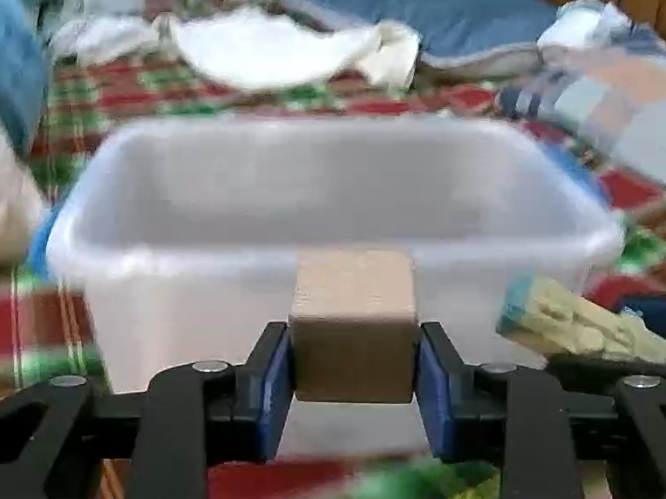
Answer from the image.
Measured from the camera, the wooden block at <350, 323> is 133 mm away.
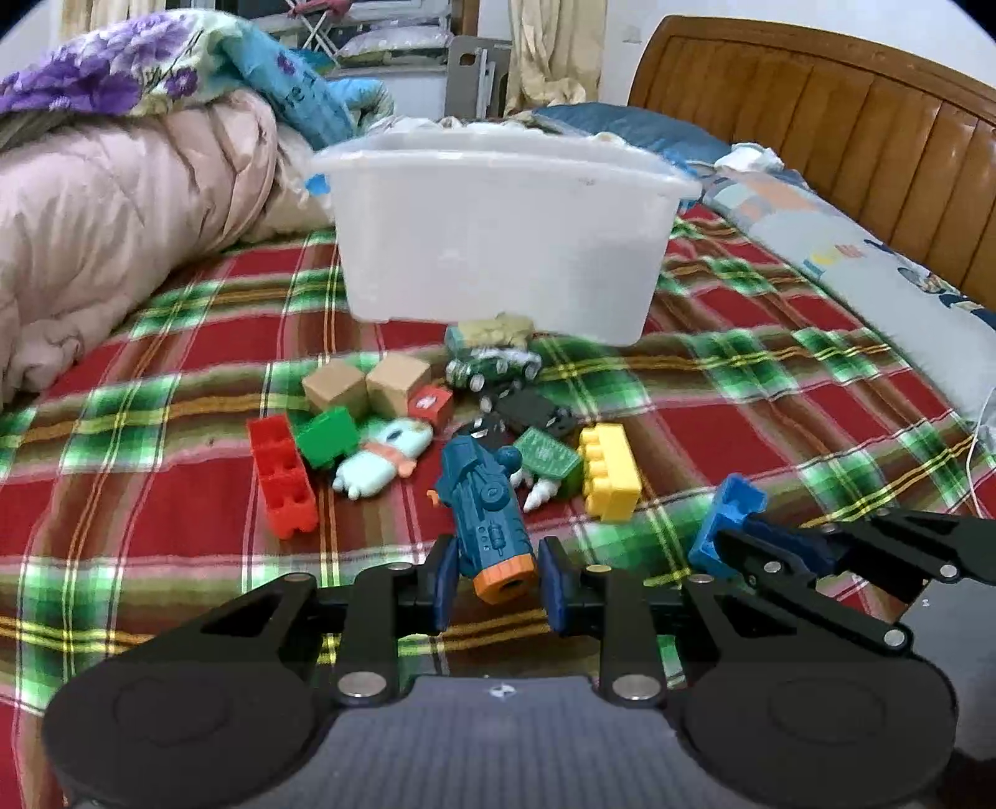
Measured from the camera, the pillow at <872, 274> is 468 mm away.
